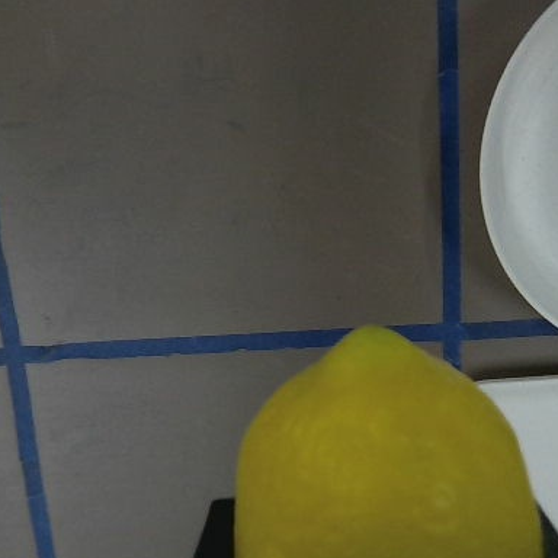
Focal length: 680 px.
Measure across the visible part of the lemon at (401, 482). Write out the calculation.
Physical span ≈ 5.3 cm
Opposite edges: (237, 482), (528, 482)
Apparent span = 528 − 237 = 291 px
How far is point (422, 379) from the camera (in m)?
0.12
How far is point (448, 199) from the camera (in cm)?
35.1
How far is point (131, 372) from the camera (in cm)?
36.7
